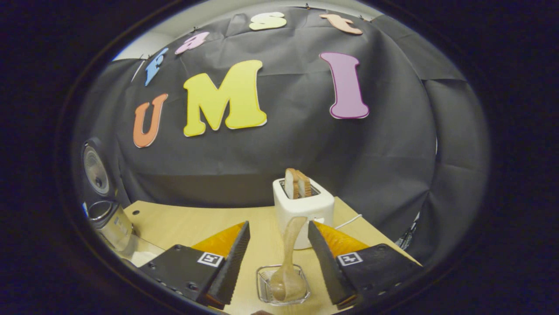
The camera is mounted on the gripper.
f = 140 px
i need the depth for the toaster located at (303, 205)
About 27.8 cm.

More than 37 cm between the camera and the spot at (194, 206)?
Yes.

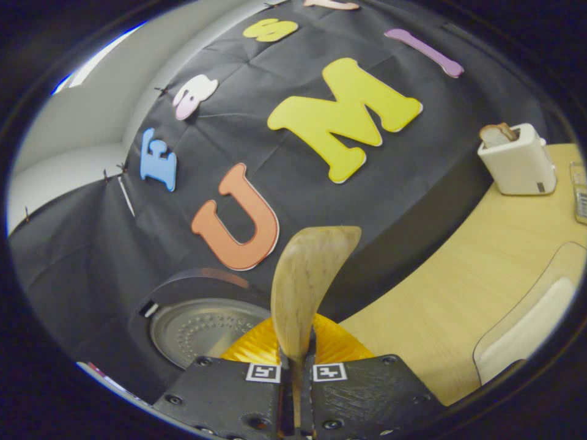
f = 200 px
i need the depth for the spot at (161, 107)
About 66.0 cm.

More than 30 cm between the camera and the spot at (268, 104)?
Yes.

